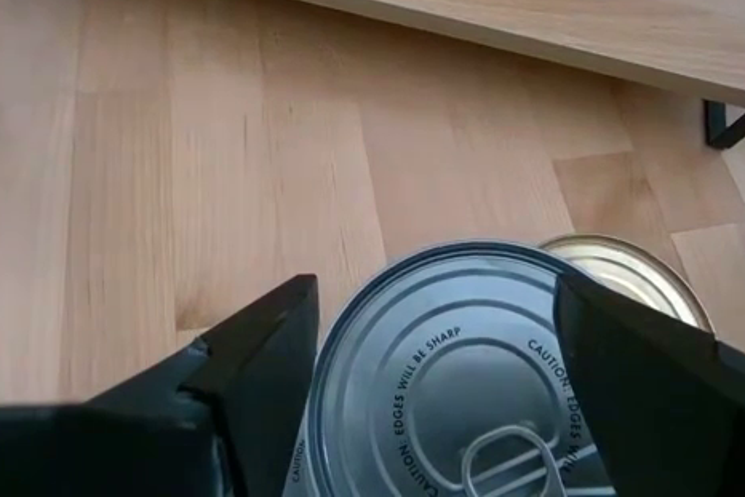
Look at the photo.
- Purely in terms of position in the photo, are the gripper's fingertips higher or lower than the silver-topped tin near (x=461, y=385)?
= higher
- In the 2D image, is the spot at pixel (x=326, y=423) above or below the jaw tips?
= below
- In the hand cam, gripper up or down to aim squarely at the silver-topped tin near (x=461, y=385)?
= down
